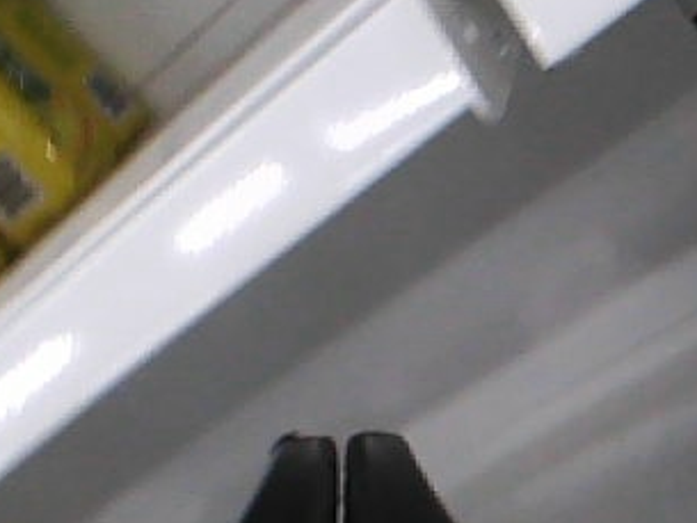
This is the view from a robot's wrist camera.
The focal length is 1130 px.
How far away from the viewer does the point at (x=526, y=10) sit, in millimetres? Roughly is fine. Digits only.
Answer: 204
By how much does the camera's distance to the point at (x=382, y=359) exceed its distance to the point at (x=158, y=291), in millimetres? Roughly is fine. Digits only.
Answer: 435
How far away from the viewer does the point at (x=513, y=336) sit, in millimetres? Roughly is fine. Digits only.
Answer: 684
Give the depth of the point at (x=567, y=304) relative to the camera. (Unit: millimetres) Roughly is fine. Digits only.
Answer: 664
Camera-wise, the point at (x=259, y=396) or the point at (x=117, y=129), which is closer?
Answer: point at (x=117, y=129)
